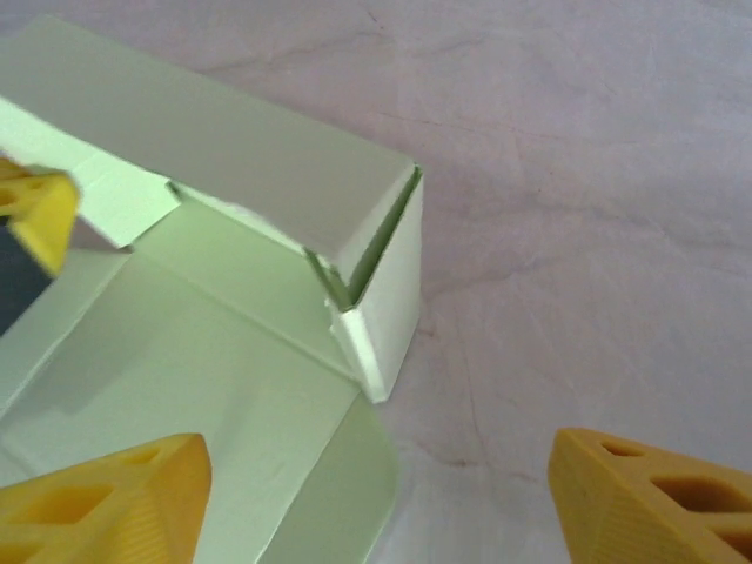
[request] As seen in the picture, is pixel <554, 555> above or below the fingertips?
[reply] Below.
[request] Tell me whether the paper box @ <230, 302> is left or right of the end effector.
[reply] Left.
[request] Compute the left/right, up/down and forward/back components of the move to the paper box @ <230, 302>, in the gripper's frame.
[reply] Left: 6.8 centimetres; down: 3.2 centimetres; forward: 12.5 centimetres.
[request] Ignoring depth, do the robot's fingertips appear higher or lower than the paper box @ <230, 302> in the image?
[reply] Lower.
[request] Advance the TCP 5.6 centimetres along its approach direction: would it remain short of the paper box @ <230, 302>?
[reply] Yes.
